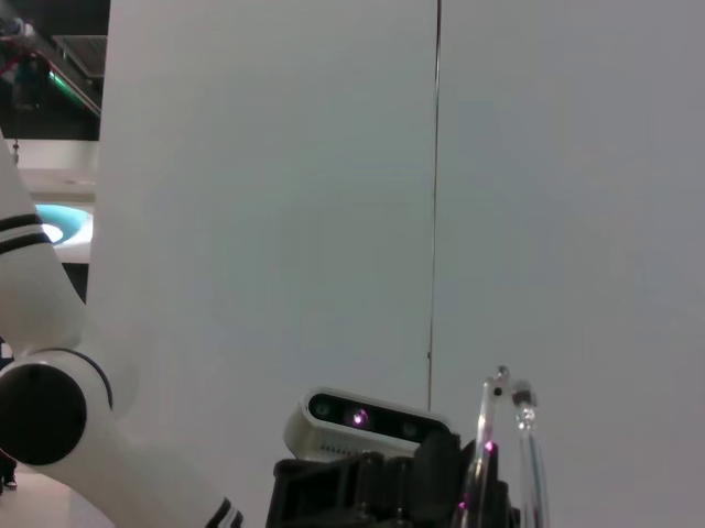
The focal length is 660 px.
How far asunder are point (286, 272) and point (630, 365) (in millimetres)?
386

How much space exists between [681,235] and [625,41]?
220 millimetres

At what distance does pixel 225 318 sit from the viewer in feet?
2.518

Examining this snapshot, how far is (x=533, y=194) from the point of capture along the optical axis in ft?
2.405

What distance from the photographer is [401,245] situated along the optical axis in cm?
74.7

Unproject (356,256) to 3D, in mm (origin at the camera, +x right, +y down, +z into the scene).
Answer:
(-4, -10, 753)

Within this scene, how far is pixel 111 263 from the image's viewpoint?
2.585ft

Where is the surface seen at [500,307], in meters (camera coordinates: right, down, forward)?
(0.154, 0.046, 0.731)

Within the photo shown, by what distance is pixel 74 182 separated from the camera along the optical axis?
4.997 meters

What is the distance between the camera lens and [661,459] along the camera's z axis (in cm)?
70.0

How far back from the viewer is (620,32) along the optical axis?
2.403 feet

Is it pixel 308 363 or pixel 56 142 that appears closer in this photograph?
pixel 308 363

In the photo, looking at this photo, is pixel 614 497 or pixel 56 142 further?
pixel 56 142

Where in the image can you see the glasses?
(534, 475)

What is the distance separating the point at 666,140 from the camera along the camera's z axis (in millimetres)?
720

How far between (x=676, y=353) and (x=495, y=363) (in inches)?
7.34

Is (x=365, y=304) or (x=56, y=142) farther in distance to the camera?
(x=56, y=142)

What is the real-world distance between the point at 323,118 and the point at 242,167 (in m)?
0.110
